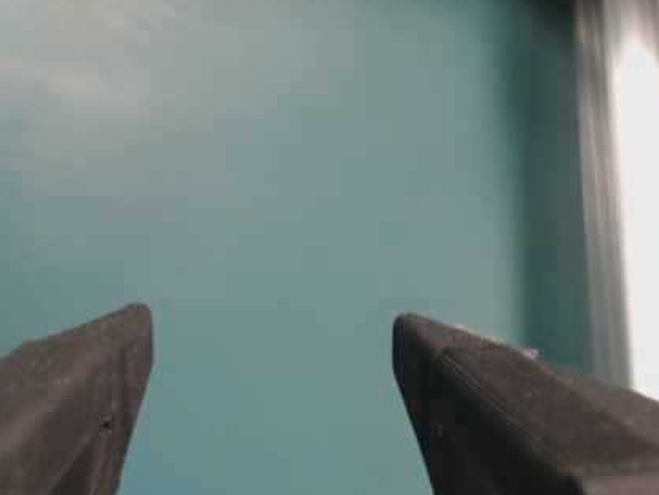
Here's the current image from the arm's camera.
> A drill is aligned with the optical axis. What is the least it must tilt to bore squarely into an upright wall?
about 58 deg
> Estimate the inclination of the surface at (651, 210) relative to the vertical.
about 74 deg
